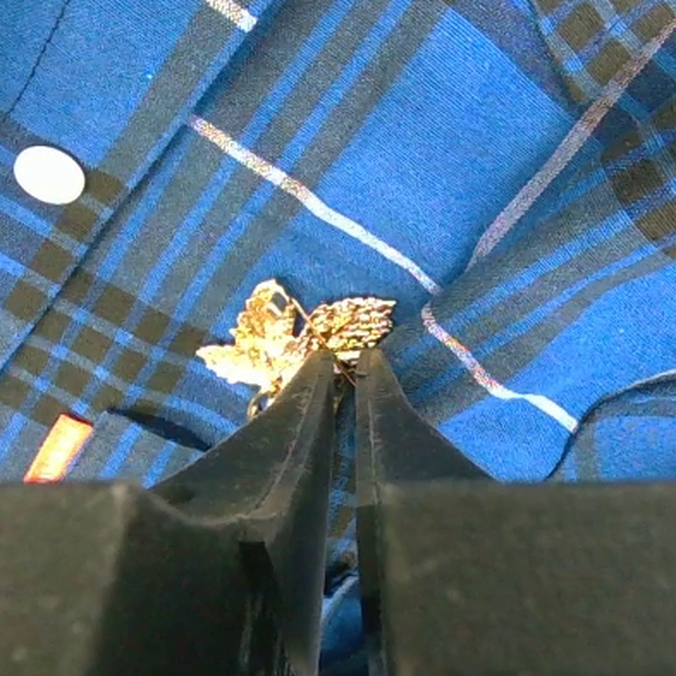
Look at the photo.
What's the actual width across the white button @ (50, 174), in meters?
approximately 0.014 meters
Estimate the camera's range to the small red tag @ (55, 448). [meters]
approximately 0.154 meters
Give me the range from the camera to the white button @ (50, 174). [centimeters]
approximately 13.0 centimeters
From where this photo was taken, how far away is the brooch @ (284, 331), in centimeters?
approximately 15.0 centimeters
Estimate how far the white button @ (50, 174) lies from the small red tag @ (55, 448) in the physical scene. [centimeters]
approximately 6.5 centimeters
